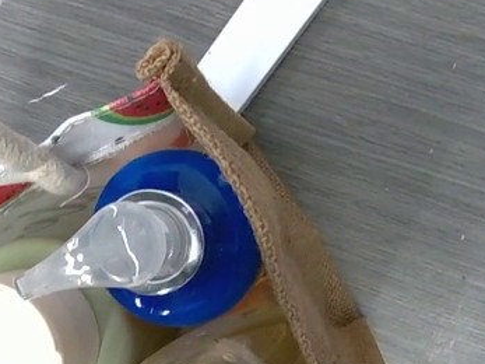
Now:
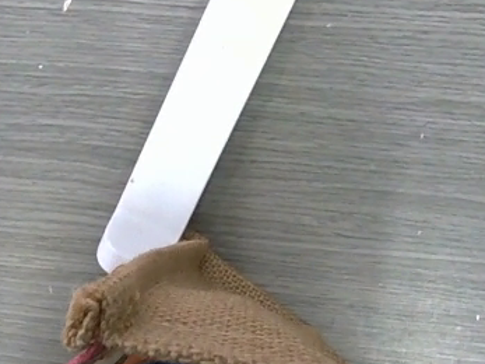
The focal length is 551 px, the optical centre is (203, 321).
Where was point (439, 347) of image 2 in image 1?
[424, 257]
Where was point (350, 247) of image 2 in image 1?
[369, 151]
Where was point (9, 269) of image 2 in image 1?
[79, 108]
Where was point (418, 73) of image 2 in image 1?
[464, 10]
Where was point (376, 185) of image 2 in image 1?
[404, 101]
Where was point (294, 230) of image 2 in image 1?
[325, 125]
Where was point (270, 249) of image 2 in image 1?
[301, 138]
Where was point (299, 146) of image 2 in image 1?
[348, 53]
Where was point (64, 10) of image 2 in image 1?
out of view
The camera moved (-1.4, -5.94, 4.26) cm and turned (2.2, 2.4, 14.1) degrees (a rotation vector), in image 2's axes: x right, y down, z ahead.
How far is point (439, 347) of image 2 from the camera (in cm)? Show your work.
In image 1: (424, 257)
Lens distortion: small
Corrected for the turn = (424, 257) rotated by (-2.2, -2.4, -14.1) degrees = (378, 231)
Parallax in y = 231 - 347 = -116 px
Pixels from centre = 231 - 321 = -90 px
Depth = (focal length × move down - pixels from centre × move ahead) / parallax = (551 × (-5.94) - (-90) × 4.26) / (-116) = (-3272.94 - (-383.4)) / (-116) = -2889.54 / (-116) = 24.9 cm
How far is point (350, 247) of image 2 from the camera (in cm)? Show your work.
In image 1: (369, 151)
Lens distortion: small
Corrected for the turn = (369, 151) rotated by (-2.2, -2.4, -14.1) degrees = (300, 144)
Parallax in y = 144 - 247 = -103 px
Pixels from centre = 144 - 321 = -177 px
Depth = (focal length × move down - pixels from centre × move ahead) / parallax = (551 × (-5.94) - (-177) × 4.26) / (-103) = (-3272.94 - (-754.02)) / (-103) = -2518.92 / (-103) = 24.5 cm
